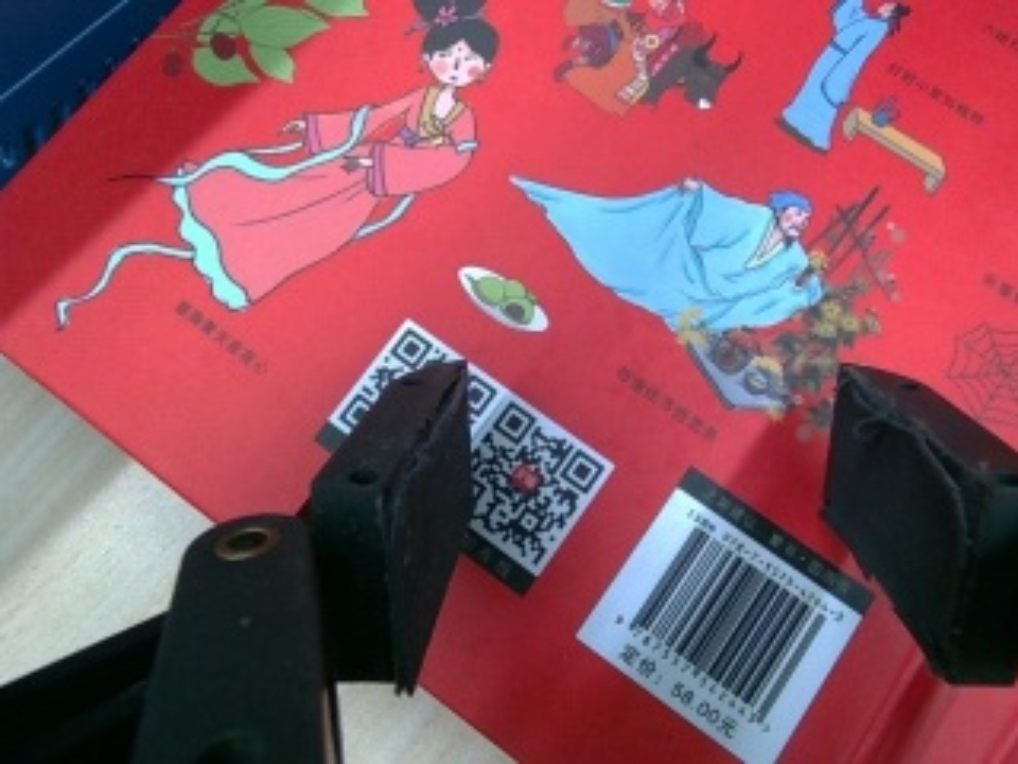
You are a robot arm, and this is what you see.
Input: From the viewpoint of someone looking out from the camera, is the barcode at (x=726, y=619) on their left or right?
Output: Right
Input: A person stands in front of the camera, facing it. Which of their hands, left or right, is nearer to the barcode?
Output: Left
